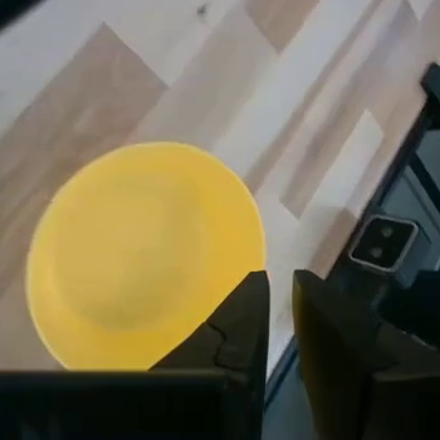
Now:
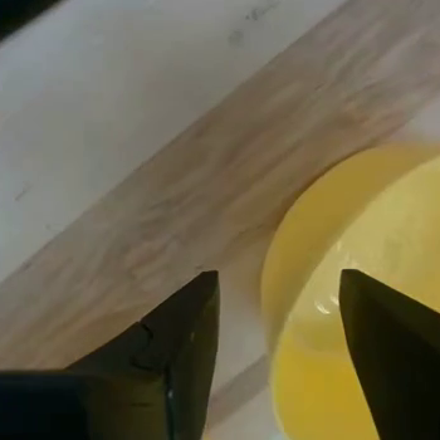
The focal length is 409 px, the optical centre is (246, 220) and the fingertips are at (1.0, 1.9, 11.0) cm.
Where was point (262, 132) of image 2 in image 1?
[7, 184]
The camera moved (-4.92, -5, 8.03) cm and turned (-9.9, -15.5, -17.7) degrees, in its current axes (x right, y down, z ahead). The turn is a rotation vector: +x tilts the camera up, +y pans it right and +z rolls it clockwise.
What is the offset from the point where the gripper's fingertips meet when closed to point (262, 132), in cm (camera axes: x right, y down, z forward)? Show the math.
In image 1: (7, 184)
Lens distortion: small
With the camera's turn undone = (7, 184) rotated by (9.9, 15.5, 17.7) degrees = (160, 68)
Disparity in x = 160 − 262 = -102 px
Pixels from centre = 160 − 246 = -86 px
Depth = (focal length × move right − pixels from centre × move ahead) / disparity = (409 × (-4.92) − (-86) × 8.03) / (-102) = (-2012.28 − (-690.58)) / (-102) = -1321.7 / (-102) = 13.0 cm
Right of the camera = (x − centre x) × depth / focal length = (262 − 246) × 13.0 / 409 = 0.5 cm
Down from the camera = (y − centre y) × depth / focal length = (132 − 220) × 13.0 / 409 = -2.8 cm
Offset = (right, down, depth) − fingertips = (0.5, -2.8, 13.0) − (1.0, 1.9, 11.0) = (-0.5, -4.7, 2.0) cm
Between the fingers? no
